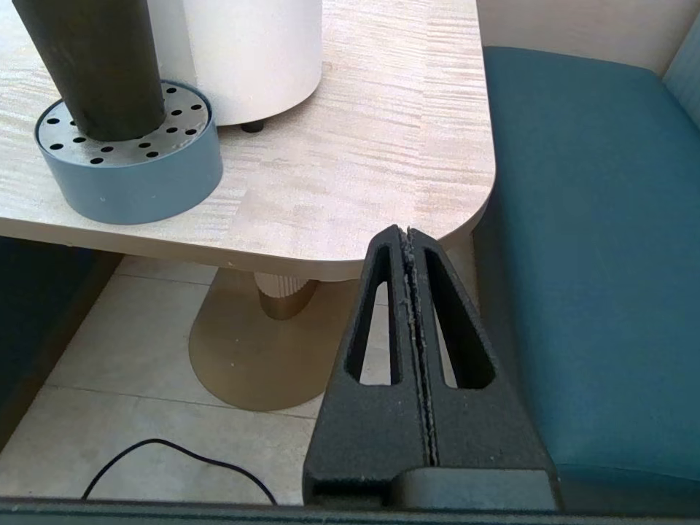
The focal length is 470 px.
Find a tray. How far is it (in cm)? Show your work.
Location: (128, 163)
Edge pixels: (52, 172), (218, 139)
Size in pixels = sqrt((218 - 52)**2 + (172 - 139)**2) = 169 px
Physical size ~ 11.1 cm
Depth = focal length * physical size / size in pixels = 470 * 11.1 / 169 = 30.9 cm
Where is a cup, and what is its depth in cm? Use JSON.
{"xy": [92, 65], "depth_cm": 28.5}
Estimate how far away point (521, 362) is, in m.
0.619
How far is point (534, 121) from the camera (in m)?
0.974
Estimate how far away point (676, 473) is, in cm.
51.2
